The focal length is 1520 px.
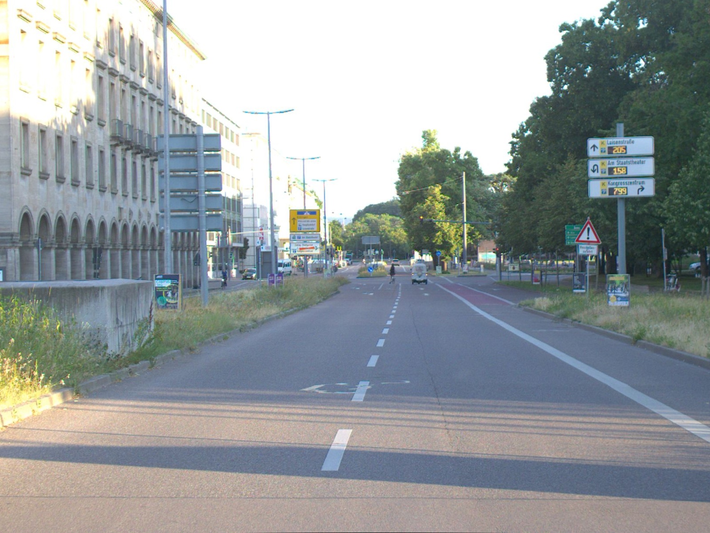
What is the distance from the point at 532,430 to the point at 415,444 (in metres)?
1.88

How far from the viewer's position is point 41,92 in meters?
71.3

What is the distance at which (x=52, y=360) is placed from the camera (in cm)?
1773

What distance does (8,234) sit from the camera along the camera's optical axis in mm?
68506

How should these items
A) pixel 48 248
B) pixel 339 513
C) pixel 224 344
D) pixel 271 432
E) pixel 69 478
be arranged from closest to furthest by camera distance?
pixel 339 513, pixel 69 478, pixel 271 432, pixel 224 344, pixel 48 248

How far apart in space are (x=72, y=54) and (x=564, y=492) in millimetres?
70686

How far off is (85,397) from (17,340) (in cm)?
159

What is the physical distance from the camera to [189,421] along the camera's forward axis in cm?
1538

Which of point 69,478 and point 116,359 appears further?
point 116,359

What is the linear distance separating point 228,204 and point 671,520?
34.9 metres

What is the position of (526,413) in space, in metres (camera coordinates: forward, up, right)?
(16.66, -1.60, 1.88)

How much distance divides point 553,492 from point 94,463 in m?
3.77

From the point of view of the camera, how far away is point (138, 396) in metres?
18.3

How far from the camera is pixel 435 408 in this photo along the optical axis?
56.0 ft

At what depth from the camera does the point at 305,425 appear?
15.0 metres

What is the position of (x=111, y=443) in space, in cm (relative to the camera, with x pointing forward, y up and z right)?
(1340, -155, -214)

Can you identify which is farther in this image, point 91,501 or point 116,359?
point 116,359

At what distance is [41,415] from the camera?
579 inches

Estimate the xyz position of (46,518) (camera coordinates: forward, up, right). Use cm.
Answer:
(929, -152, -188)

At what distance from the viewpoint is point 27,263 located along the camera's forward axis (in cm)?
6853

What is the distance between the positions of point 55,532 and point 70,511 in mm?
685

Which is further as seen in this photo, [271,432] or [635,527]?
[271,432]

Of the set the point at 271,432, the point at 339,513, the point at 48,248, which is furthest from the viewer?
the point at 48,248
